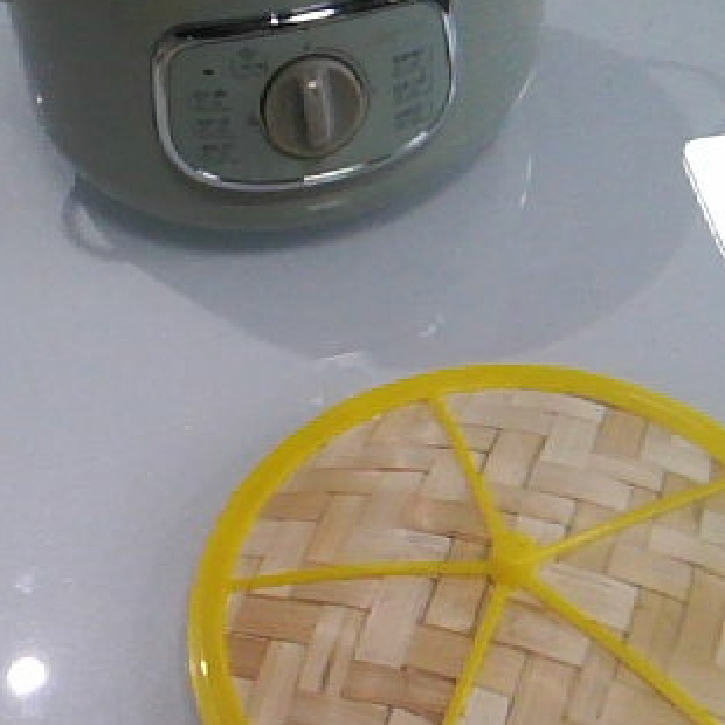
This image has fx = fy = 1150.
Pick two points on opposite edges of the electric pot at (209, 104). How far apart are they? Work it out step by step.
Real span ≈ 21.1 cm
Edges: (38, 107), (508, 107)
Span in pixels = 508 - 38 = 470 px
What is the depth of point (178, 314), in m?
0.523
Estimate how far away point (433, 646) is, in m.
0.369
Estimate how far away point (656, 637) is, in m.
0.364
